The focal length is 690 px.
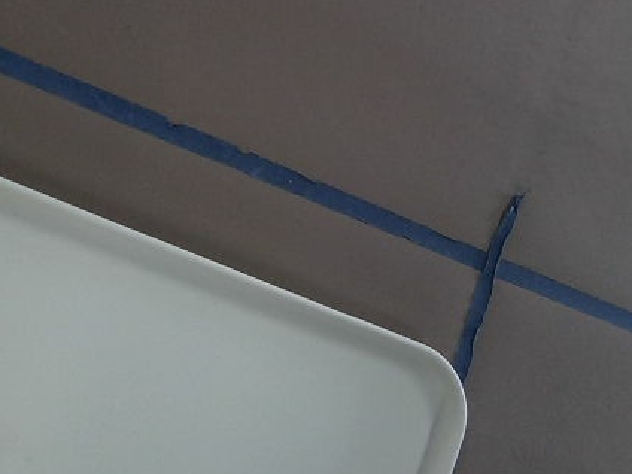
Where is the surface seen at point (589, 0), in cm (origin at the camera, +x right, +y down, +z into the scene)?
(14.7, -12.7, 36.4)

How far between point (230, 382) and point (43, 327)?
0.078m

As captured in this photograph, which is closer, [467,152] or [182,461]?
[182,461]

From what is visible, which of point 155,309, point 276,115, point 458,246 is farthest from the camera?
point 458,246

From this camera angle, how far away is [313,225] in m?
0.315

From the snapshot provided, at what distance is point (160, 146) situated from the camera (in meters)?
0.298

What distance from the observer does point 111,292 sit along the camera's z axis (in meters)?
0.288

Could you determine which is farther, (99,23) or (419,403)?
(419,403)

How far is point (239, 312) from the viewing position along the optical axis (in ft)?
0.989

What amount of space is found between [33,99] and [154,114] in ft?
0.153

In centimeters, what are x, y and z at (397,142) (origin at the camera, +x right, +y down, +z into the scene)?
(3.9, -4.5, 32.9)

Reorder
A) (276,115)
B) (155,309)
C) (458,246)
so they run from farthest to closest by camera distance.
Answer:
(458,246) > (276,115) > (155,309)

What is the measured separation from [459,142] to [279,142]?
0.299ft

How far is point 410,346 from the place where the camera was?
0.316 m

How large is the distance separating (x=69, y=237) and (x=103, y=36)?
8.5 cm

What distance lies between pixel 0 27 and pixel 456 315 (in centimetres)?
23.4

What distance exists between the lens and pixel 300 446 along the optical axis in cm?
30.6

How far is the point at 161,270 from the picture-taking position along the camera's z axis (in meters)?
0.293

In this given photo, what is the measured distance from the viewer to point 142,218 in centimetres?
29.4

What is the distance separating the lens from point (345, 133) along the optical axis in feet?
1.055

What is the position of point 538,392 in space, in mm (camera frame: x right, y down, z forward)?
(113, 79, 346)

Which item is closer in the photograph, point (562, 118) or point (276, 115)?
point (276, 115)

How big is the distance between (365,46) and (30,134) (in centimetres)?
15.2
